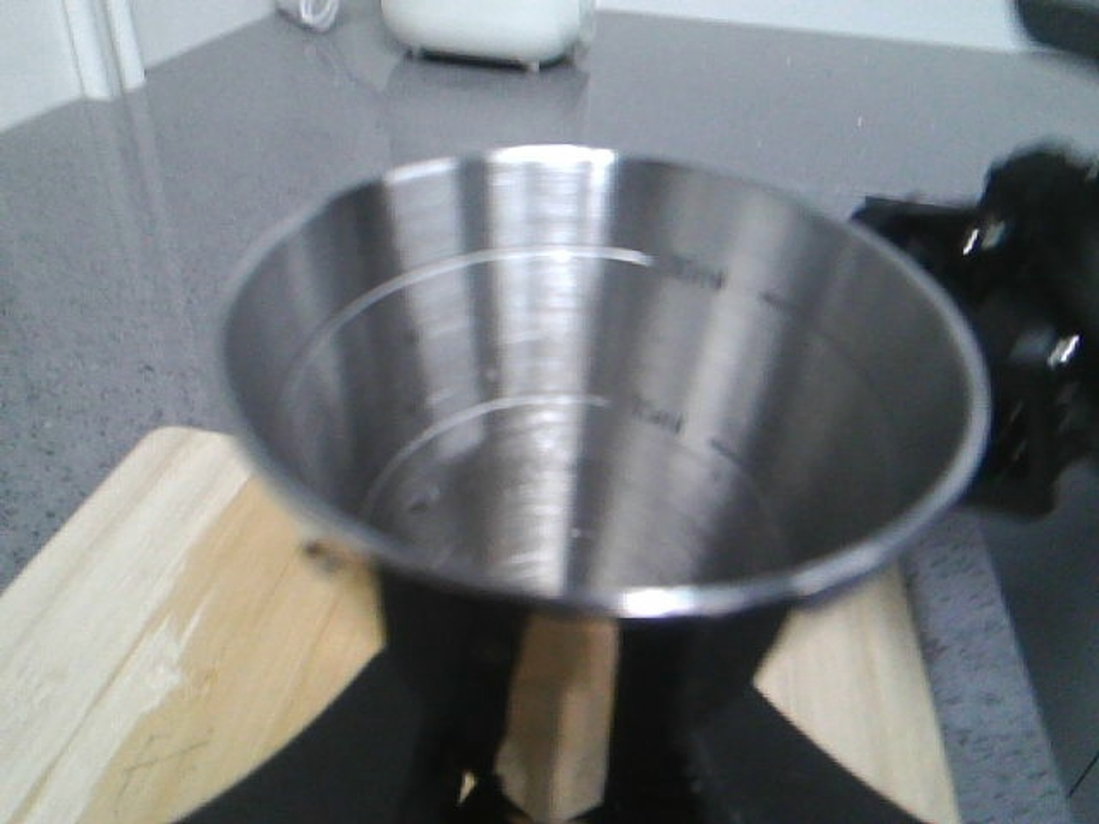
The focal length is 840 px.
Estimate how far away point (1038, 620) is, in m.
0.31
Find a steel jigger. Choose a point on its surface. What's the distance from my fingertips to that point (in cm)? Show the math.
Where the fingertips would meet: at (547, 618), depth ≈ 11.6 cm
Steel jigger: at (601, 380), depth ≈ 12.0 cm
Ahead = object depth - fingertip depth = 12.0 - 11.6 = 0.4 cm
Right of the fingertips ≈ 0.8 cm
Down from the fingertips ≈ -3.3 cm
Straight-line distance = sqrt(ahead^2 + right^2 + down^2) = sqrt(0.4^2 + 0.8^2 + (-3.3)^2) = 3.4 cm
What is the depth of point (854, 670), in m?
0.25
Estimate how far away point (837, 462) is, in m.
0.10
